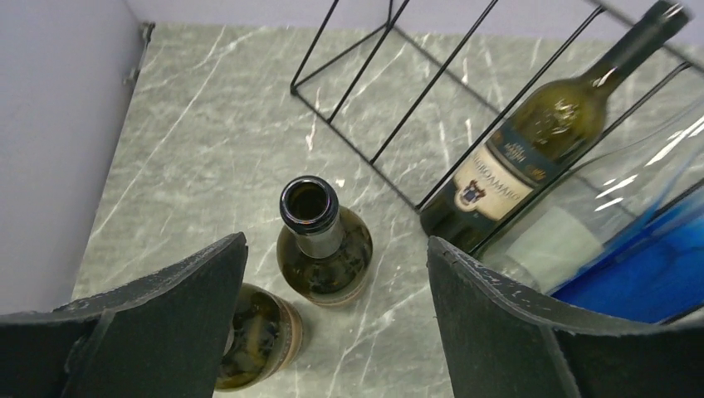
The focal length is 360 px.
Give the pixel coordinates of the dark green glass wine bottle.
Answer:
(329, 260)

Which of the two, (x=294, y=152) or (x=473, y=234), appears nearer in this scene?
(x=473, y=234)

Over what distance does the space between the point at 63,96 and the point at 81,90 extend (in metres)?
0.035

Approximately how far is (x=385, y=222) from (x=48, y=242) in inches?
16.52

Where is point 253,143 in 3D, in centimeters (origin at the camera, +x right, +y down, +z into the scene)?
(-13.8, -8.2, 50.9)

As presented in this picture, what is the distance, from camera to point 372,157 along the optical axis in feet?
1.644

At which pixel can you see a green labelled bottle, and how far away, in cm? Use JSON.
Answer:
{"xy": [515, 157], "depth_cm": 34.2}

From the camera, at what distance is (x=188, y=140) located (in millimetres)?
510

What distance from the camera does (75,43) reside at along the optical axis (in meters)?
0.468

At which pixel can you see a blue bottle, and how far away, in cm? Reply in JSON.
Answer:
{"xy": [631, 274], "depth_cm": 31.9}

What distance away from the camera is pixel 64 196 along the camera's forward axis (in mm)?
458

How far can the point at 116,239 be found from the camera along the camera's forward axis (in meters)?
0.462

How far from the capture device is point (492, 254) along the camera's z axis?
420 millimetres

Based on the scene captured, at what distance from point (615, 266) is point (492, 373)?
1.071 ft

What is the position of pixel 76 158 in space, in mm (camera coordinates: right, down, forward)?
(-368, -57, 476)

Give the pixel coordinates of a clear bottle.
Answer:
(581, 224)

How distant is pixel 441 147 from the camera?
506 millimetres

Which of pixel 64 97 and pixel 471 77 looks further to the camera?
pixel 471 77

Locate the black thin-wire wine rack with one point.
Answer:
(354, 147)

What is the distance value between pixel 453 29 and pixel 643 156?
1.199ft

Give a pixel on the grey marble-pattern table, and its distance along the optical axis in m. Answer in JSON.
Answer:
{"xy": [208, 107], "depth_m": 0.529}

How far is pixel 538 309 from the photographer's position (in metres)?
0.076

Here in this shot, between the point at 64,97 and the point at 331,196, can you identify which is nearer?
the point at 331,196
